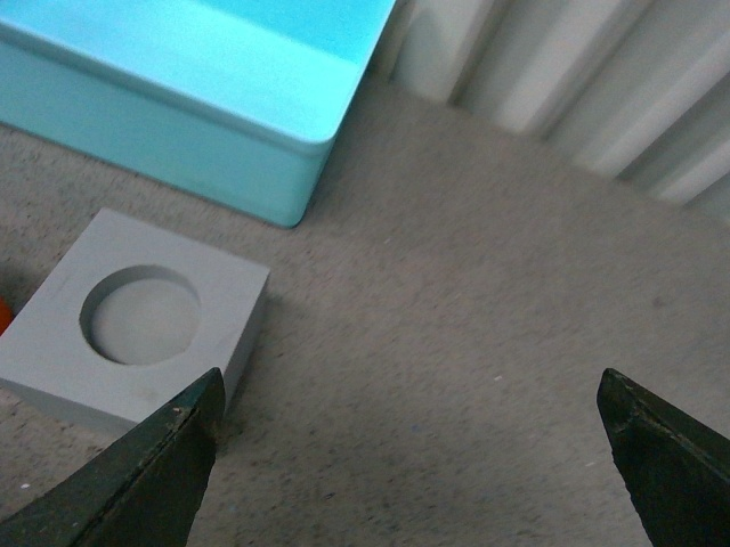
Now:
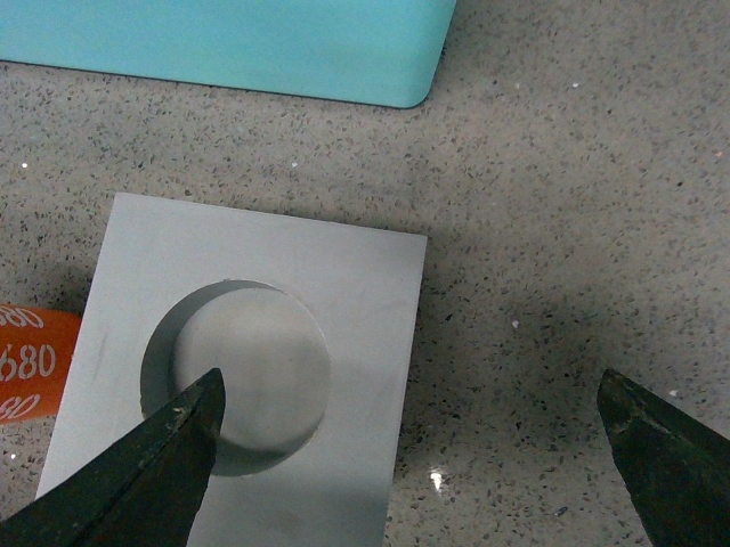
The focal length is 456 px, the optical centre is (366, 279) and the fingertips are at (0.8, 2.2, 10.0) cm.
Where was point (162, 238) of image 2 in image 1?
[122, 236]
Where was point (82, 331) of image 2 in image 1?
[54, 271]
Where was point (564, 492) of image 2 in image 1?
[332, 483]
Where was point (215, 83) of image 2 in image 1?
[162, 180]
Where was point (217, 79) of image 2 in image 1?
[164, 177]
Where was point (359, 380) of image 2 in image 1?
[217, 327]
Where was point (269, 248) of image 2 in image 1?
[183, 254]
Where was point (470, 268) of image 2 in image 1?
[301, 327]
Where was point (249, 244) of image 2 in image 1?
[172, 251]
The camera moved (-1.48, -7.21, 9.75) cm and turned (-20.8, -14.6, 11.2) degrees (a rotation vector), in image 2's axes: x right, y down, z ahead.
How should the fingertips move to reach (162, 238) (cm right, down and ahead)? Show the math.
Same point in image 1: (122, 236)
Lens distortion: small
Corrected for the turn = (122, 236) rotated by (20.8, 14.6, -11.2) degrees = (223, 108)
Parallax in y = 108 - 238 = -130 px
Pixels from centre = 108 - 279 = -171 px
Depth = (focal length · move down - pixels from centre · move ahead) / parallax = (456 · (-7.21) - (-171) · 9.75) / (-130) = (-3287.76 - (-1667.25)) / (-130) = -1620.51 / (-130) = 12.5 cm
Right of the camera = (x - centre x) · depth / focal length = (162 - 366) · 12.5 / 456 = -5.6 cm
Down from the camera = (y - centre y) · depth / focal length = (238 - 279) · 12.5 / 456 = -1.1 cm
From the fingertips = (right, down, depth) - fingertips = (-5.6, -1.1, 12.5) - (0.8, 2.2, 10.0) = (-6.4, -3.3, 2.5) cm
Between the fingers? no
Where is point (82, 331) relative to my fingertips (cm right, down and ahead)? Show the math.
Same point in image 1: (54, 271)
Lens distortion: small
Corrected for the turn = (54, 271) rotated by (20.8, 14.6, -11.2) degrees = (180, 157)
Parallax in y = 157 - 331 = -174 px
Pixels from centre = 157 - 279 = -122 px
Depth = (focal length · move down - pixels from centre · move ahead) / parallax = (456 · (-7.21) - (-122) · 9.75) / (-174) = (-3287.76 - (-1189.5)) / (-174) = -2098.26 / (-174) = 12.1 cm
Right of the camera = (x - centre x) · depth / focal length = (82 - 366) · 12.1 / 456 = -7.5 cm
Down from the camera = (y - centre y) · depth / focal length = (331 - 279) · 12.1 / 456 = 1.4 cm
From the fingertips = (right, down, depth) - fingertips = (-7.5, 1.4, 12.1) - (0.8, 2.2, 10.0) = (-8.3, -0.8, 2.1) cm
Between the fingers? no
